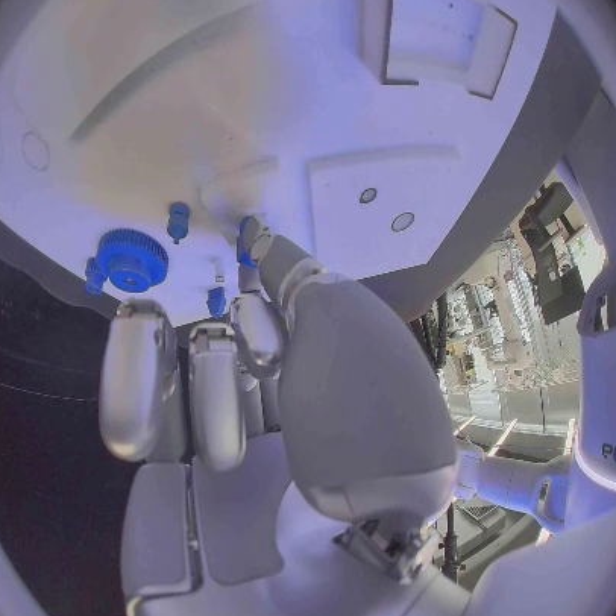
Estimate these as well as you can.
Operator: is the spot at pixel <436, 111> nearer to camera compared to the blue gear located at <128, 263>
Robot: yes
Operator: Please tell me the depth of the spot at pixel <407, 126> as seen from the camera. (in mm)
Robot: Depth: 94 mm.
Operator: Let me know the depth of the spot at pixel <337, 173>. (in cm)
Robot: Approximately 11.4 cm.
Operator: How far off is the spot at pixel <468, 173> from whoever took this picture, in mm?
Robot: That's 125 mm.
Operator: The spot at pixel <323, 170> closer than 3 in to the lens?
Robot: no
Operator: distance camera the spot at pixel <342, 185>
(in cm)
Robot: The depth is 12.3 cm.
